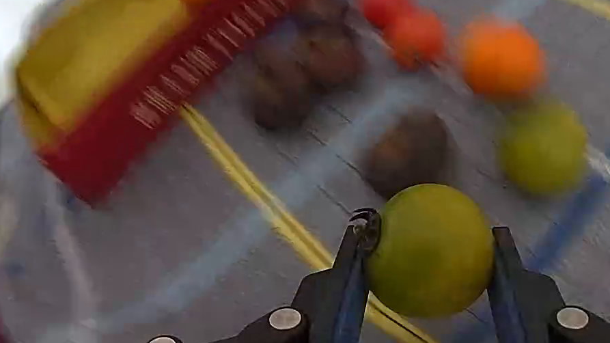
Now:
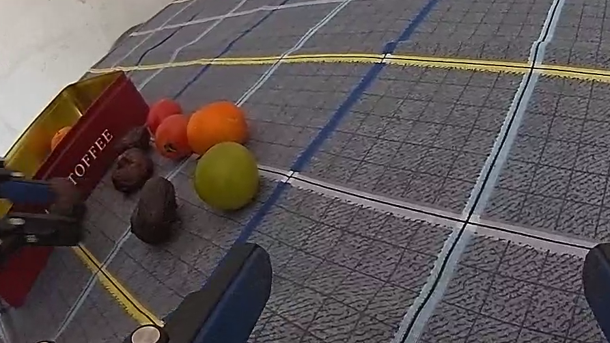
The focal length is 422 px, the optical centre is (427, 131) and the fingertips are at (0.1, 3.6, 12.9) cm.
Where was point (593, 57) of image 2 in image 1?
out of view
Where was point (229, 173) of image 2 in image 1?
[563, 149]
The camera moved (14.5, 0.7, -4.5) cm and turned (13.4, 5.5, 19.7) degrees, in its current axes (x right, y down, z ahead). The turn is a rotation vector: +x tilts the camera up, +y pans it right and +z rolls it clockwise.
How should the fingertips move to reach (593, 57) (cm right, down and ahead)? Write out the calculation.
Same point in image 1: out of view, so can't triangulate
Estimated depth ≈ 23.6 cm
Right of the camera ≈ 9.9 cm
Down from the camera ≈ -4.5 cm
From the fingertips = (right, down, depth) − fingertips = (9.9, -4.5, 23.6) − (0.1, 3.6, 12.9) = (9.8, -8.1, 10.7) cm
Would closing now pinch that exact spot? no
